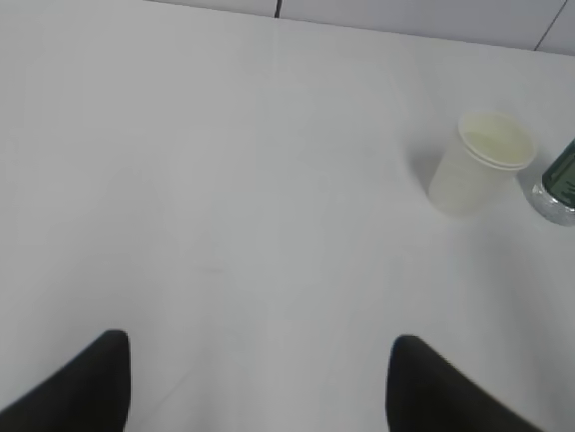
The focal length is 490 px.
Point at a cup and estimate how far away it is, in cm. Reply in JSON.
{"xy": [491, 147], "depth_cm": 43.6}
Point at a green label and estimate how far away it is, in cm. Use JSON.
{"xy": [558, 179], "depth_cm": 46.6}
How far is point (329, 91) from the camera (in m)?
0.579
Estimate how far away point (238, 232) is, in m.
0.427
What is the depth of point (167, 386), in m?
0.333
